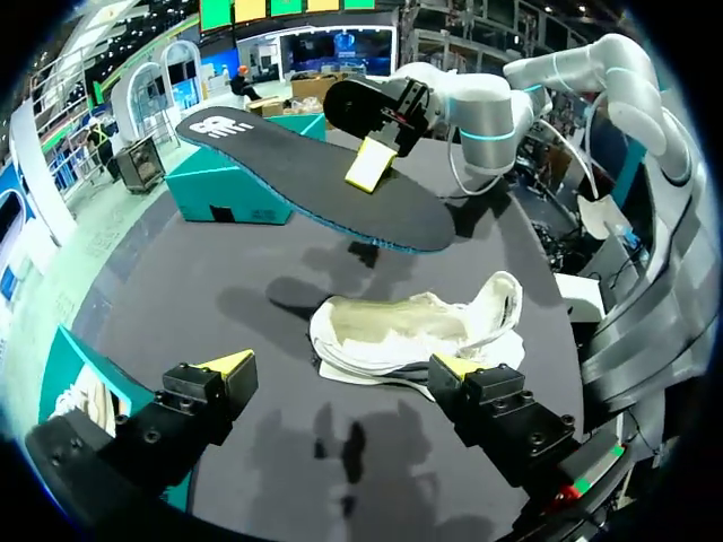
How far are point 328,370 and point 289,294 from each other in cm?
14.1

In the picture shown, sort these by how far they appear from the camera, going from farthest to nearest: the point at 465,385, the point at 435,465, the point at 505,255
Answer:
the point at 505,255 > the point at 435,465 > the point at 465,385

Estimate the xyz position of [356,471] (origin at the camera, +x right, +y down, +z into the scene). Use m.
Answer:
(0.004, 0.243, 0.212)

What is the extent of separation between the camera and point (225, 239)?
1.486 ft

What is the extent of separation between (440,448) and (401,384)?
0.11 metres

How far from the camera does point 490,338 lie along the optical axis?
6.49 inches

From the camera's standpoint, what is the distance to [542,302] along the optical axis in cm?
35.7

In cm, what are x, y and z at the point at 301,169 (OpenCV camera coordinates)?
(-3.5, -6.8, 14.9)

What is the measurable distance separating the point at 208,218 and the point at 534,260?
76.0 cm

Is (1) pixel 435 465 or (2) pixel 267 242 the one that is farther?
(2) pixel 267 242

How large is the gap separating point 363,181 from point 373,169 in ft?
0.04

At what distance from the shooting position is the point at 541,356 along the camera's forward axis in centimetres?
29.1

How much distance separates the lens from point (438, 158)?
708 mm

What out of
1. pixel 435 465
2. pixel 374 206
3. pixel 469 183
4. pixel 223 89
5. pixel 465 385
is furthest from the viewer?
pixel 223 89

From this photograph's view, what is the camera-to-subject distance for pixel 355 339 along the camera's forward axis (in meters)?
0.30

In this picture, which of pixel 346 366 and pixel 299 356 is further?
pixel 299 356

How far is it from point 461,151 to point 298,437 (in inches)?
38.57

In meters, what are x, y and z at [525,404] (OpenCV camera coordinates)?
(0.057, 0.044, 0.054)

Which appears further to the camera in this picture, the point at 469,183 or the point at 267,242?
the point at 469,183

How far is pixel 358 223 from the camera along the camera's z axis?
14.4 cm

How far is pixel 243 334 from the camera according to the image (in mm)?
326

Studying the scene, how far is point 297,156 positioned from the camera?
0.16 meters

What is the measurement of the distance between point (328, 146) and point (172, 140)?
565.8 centimetres
